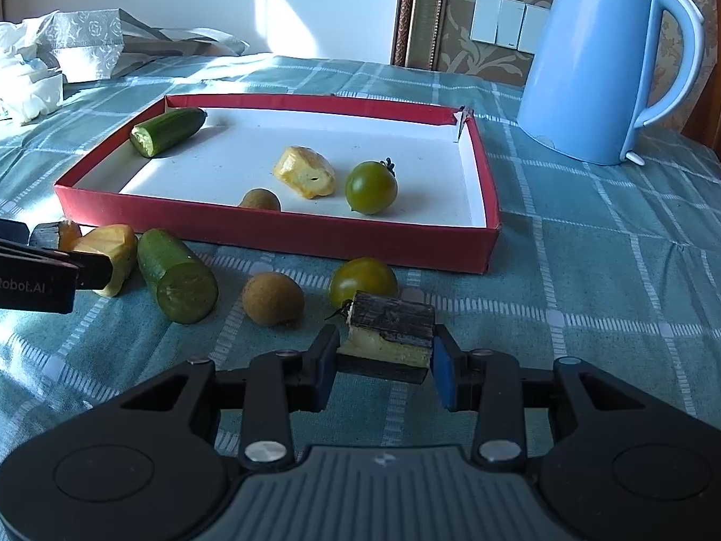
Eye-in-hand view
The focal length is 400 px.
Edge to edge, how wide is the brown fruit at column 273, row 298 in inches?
1.2 inches
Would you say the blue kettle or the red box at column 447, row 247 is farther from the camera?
the blue kettle
